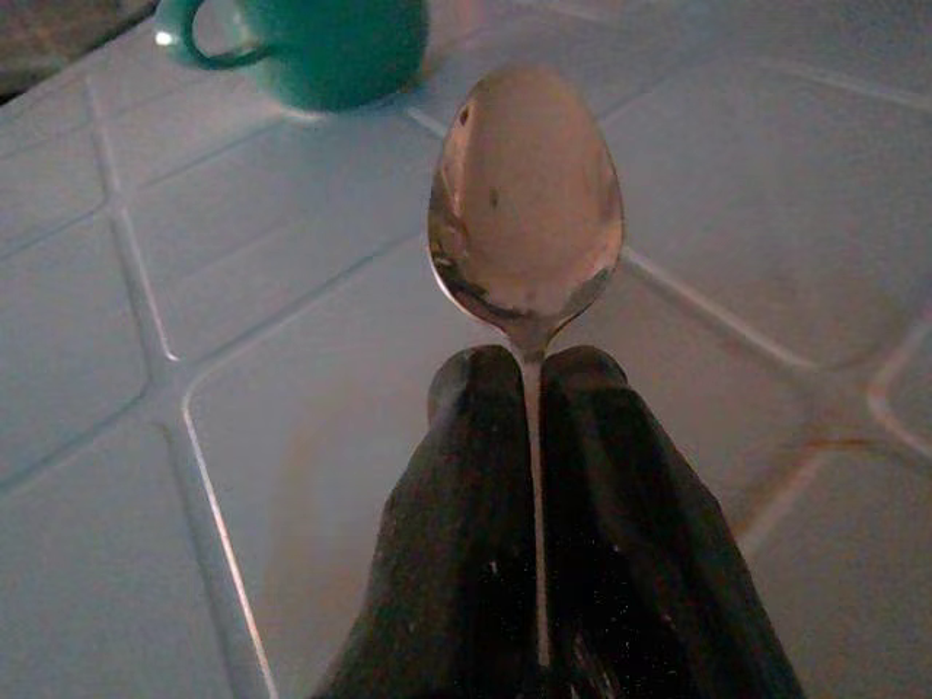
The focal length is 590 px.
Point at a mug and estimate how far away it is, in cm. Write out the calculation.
Position in the image: (328, 48)
Opposite edges: (172, 56), (423, 56)
Span in pixels = 423 - 172 = 251 px
True span ≈ 8.7 cm
Depth = focal length * true span / span in pixels = 590 * 8.7 / 251 = 20.5 cm
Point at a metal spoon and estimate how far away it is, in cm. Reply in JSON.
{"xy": [527, 204], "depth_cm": 11.7}
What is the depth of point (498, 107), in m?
0.118
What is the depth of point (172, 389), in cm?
13.6
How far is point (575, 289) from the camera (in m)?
0.116
